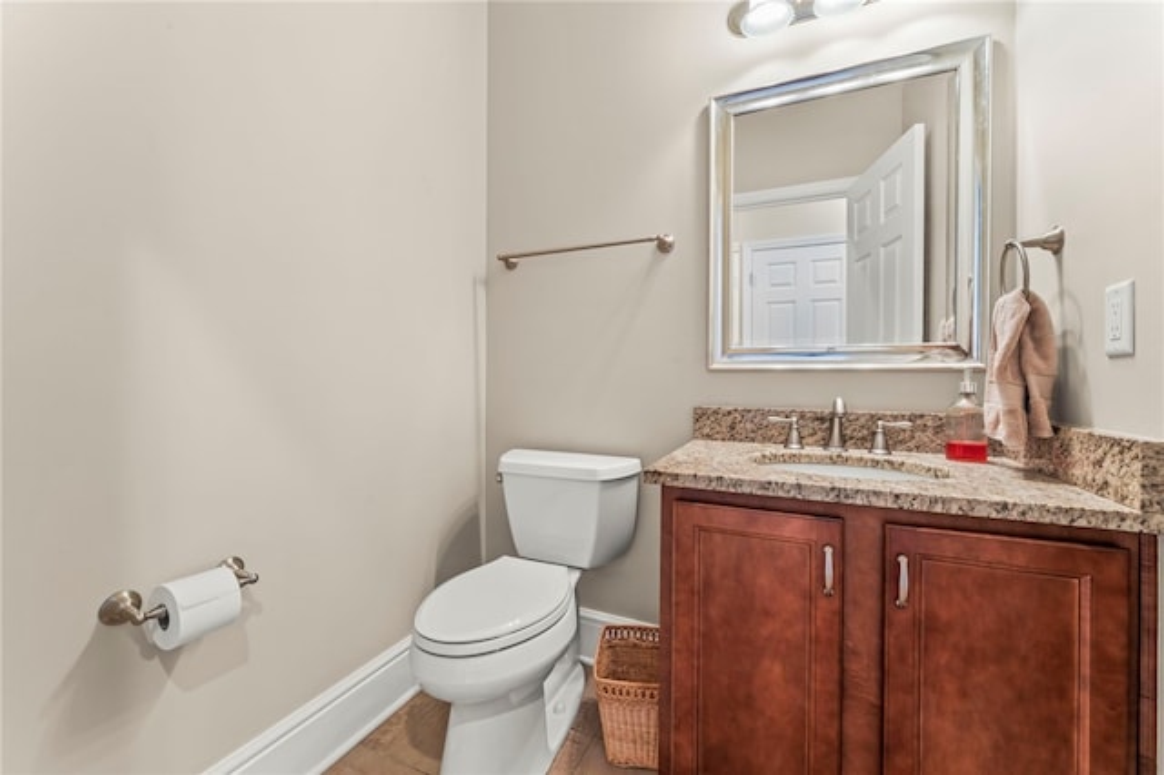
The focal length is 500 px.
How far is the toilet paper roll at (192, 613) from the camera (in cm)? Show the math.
Edge pixels: (142, 628), (240, 583)
Real span ≈ 20.8 cm
Span in the image = √((240 - 142)² + (628 - 583)²) = 108 px
Depth = focal length × real span / span in the image = 500 × 20.8 / 108 = 96.3 cm
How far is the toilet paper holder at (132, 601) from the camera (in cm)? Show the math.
Edge pixels: (99, 621), (256, 573)
Real span ≈ 30.4 cm
Span in the image = √((256 - 99)² + (621 - 573)²) = 164 px
Depth = focal length × real span / span in the image = 500 × 30.4 / 164 = 92.7 cm
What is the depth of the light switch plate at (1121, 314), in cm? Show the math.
Edge pixels: (1119, 281), (1119, 357)
Real span ≈ 13.4 cm
Span in the image = 357 - 281 = 76 px
Depth = focal length × real span / span in the image = 500 × 13.4 / 76 = 88.2 cm
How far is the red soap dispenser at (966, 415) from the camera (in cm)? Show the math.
Edge pixels: (966, 368), (966, 461)
Real span ≈ 23.5 cm
Span in the image = 461 - 368 = 93 px
Depth = focal length × real span / span in the image = 500 × 23.5 / 93 = 126.3 cm
